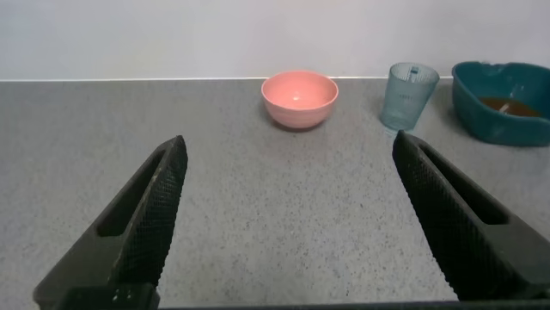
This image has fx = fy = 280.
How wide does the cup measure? 2.9 inches.
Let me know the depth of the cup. 19.7 inches.
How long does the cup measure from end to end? 5.2 inches.
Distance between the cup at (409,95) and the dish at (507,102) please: 11.0 inches.
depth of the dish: 23.4 inches.
